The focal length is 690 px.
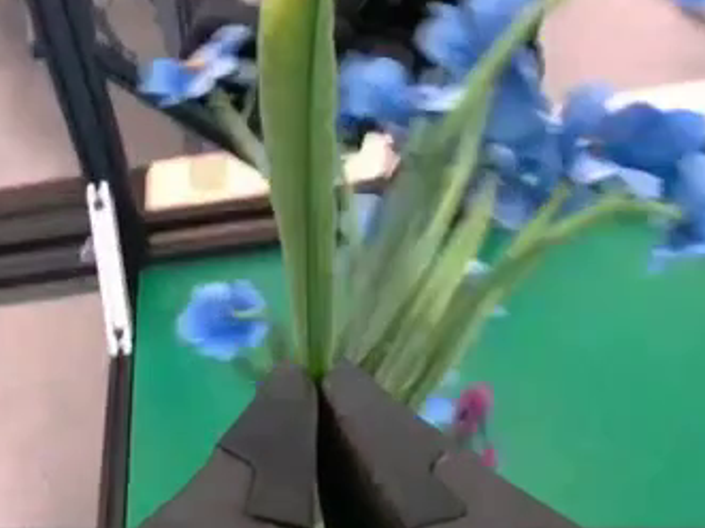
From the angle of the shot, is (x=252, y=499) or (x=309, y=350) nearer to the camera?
(x=252, y=499)

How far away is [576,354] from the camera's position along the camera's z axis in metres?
0.58

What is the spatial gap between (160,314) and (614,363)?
381mm

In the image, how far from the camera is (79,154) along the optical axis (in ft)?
1.85

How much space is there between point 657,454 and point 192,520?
0.52 m

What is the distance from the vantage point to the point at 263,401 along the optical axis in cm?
8.8

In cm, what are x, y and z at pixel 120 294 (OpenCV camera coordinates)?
(-20.8, 2.8, 59.1)

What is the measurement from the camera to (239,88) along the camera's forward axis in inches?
13.57

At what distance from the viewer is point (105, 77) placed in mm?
534

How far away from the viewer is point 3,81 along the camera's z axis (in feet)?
8.84

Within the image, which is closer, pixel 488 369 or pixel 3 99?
pixel 488 369

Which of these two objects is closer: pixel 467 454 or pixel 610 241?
pixel 467 454

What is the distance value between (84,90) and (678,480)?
0.52 m

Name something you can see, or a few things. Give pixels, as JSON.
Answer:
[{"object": "green stem", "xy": [297, 320]}, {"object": "blue spray", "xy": [495, 96]}]

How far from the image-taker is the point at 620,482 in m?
0.50

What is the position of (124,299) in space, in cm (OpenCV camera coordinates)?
(-20.5, 3.1, 59.3)

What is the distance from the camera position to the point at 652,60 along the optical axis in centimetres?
257.3

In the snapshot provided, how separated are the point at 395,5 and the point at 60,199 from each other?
525 mm
